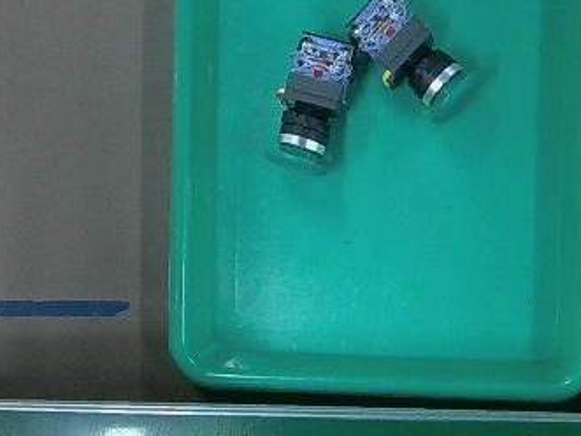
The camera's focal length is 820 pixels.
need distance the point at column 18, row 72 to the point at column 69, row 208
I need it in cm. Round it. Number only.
9

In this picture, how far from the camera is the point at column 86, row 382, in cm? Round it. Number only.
52

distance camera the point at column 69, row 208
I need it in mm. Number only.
529

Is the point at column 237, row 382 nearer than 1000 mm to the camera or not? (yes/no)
Yes

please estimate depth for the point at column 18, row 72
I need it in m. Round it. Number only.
0.54

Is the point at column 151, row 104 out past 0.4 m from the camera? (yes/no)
Yes

